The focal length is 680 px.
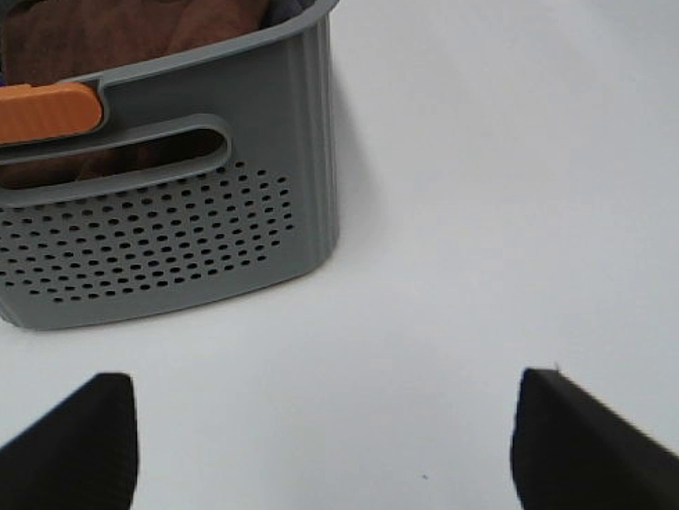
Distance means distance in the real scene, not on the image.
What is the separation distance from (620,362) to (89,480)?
1.211ft

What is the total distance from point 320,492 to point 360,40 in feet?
1.371

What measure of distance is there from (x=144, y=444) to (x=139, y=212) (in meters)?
0.134

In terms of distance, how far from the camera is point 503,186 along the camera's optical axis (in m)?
0.502

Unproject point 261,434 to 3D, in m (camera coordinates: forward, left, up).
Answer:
(0.391, 0.045, -0.102)

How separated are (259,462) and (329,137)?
18.4cm

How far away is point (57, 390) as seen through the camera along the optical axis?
417 mm

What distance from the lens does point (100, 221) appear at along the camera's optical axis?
1.182ft

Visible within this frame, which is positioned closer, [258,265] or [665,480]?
[665,480]

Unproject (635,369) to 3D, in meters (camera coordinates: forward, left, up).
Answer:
(0.404, -0.171, -0.066)

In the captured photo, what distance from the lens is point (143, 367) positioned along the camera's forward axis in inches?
16.64

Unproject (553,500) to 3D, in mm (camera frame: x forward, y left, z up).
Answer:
(105, -32, -37)

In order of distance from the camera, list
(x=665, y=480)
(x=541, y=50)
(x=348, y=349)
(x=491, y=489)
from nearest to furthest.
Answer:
(x=665, y=480) → (x=491, y=489) → (x=348, y=349) → (x=541, y=50)

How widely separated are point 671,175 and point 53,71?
43.6 centimetres

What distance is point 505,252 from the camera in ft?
1.519

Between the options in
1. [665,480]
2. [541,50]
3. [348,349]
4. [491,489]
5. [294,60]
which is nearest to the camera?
[665,480]

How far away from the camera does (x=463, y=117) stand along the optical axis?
553 millimetres

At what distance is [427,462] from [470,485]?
25 mm

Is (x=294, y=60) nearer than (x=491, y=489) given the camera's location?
Yes

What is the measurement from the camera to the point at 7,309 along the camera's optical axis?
1.364 ft

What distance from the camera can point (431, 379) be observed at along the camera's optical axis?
0.407m

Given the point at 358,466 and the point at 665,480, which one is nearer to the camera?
the point at 665,480

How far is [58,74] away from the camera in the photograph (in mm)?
450
